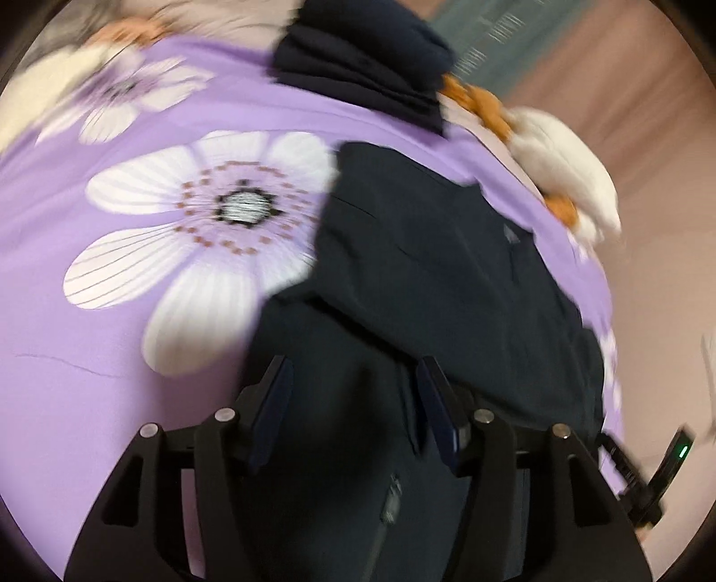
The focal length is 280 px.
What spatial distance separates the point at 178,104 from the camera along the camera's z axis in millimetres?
215

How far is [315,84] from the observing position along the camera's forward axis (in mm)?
329

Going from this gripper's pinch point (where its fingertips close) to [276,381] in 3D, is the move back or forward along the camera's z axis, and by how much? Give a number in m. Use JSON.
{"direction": "back", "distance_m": 0.036}

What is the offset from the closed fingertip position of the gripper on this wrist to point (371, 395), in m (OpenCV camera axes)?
(0.008, 0.031, 0.038)

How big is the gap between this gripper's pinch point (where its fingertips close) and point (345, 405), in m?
0.04

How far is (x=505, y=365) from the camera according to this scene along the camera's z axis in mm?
195

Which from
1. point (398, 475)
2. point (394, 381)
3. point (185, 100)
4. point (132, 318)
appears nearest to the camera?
point (132, 318)

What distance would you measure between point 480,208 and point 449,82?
1.750 feet

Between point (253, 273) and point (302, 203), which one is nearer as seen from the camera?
point (253, 273)

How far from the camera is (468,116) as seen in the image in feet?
1.74

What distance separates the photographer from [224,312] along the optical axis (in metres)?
0.16

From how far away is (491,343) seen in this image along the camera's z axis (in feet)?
0.65

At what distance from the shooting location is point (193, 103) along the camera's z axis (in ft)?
0.73

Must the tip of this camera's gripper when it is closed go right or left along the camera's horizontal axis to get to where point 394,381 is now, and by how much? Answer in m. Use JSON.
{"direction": "right", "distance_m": 0.025}

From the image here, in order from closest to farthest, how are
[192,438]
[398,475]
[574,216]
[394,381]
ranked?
[192,438]
[398,475]
[394,381]
[574,216]

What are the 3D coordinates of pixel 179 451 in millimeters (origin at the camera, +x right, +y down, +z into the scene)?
(-54, 48, 59)

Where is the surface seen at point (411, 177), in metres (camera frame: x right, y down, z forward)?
(0.064, -0.139, 0.309)

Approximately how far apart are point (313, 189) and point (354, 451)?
8.73 inches

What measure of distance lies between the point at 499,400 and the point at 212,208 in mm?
272

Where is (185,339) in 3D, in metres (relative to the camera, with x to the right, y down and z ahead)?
(-0.102, 0.027, 0.138)

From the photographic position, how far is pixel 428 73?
0.33m

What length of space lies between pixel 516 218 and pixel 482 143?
0.17 metres

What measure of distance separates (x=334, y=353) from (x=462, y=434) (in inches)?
4.38

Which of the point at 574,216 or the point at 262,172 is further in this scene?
the point at 574,216

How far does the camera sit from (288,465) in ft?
0.41

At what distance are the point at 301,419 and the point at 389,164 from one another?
0.28 meters
